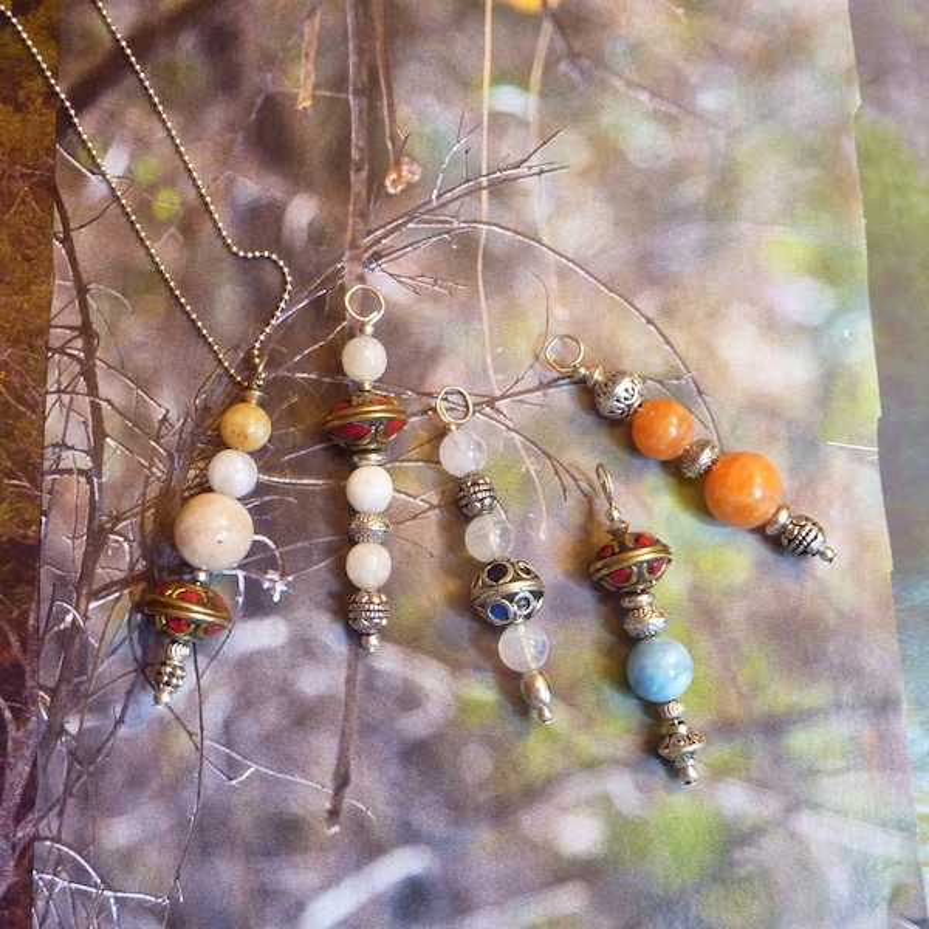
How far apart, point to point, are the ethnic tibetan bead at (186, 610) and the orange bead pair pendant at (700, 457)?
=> 9.6 cm
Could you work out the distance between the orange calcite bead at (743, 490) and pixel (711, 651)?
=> 3.0 cm
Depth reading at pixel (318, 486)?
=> 26.6 cm
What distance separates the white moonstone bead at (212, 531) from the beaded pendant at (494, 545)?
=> 5.0 cm
